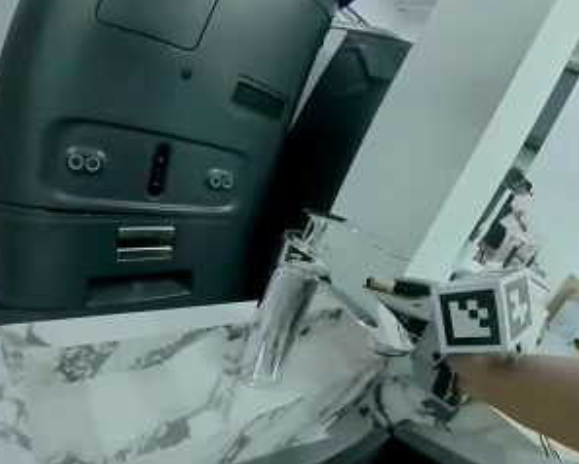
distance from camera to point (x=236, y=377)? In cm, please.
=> 26.9 cm
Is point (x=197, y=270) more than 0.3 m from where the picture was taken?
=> yes
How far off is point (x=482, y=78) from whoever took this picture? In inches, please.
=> 16.7 in
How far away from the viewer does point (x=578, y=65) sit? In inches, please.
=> 138.1 in
